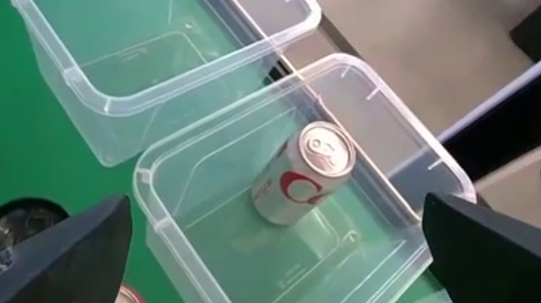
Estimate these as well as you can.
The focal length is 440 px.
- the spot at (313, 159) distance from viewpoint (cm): 38.7
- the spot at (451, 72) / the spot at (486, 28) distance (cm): 49.1
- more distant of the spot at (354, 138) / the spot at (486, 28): spot at (486, 28)
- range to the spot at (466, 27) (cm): 228.9
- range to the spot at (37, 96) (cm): 45.2
